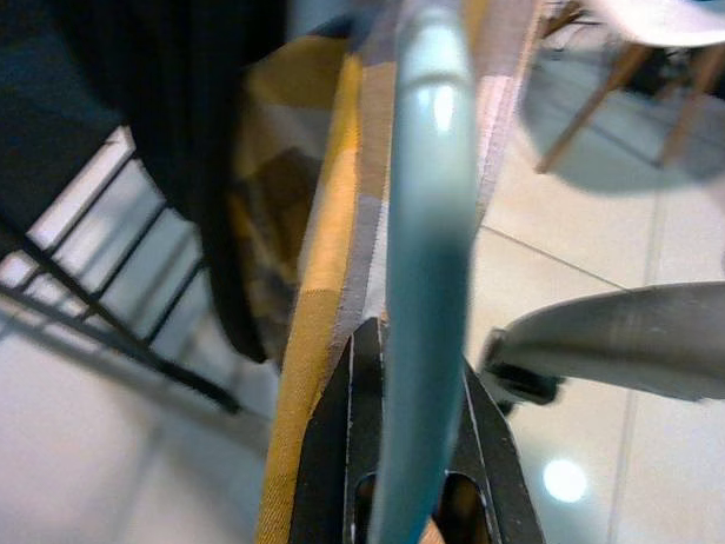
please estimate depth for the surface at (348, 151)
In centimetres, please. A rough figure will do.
12 centimetres.
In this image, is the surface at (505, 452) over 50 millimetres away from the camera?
Yep.
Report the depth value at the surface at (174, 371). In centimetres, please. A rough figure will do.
77 centimetres.
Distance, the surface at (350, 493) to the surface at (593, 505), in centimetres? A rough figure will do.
99 centimetres.
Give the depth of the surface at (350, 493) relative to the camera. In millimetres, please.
64 millimetres.
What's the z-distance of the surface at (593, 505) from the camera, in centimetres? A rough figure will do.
86 centimetres.
